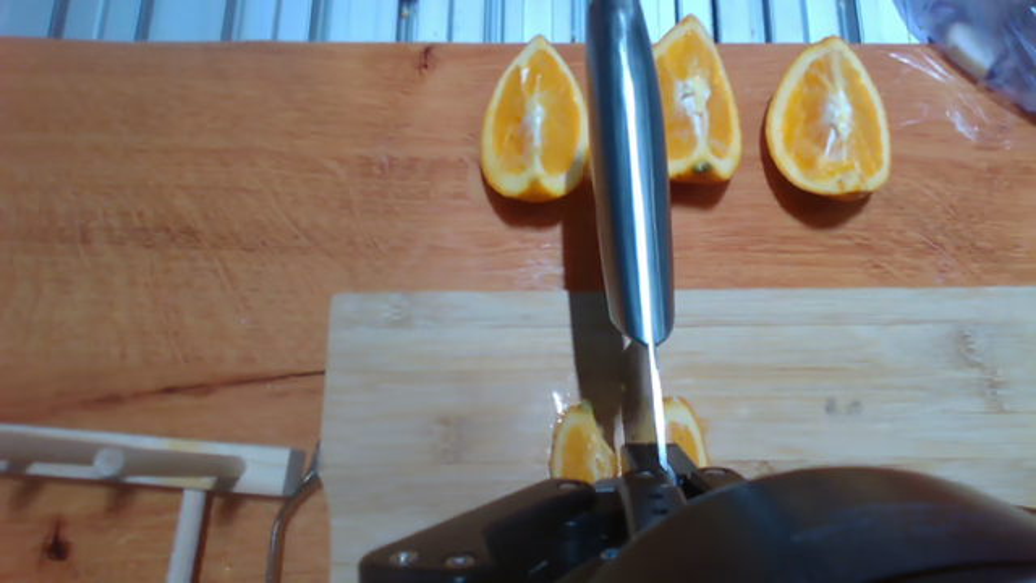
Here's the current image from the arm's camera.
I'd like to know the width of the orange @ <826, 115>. 53 millimeters.
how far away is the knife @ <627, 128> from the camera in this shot 203 millimeters.
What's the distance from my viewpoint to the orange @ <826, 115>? 327 millimeters.
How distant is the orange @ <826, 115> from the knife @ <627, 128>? 165 millimeters.
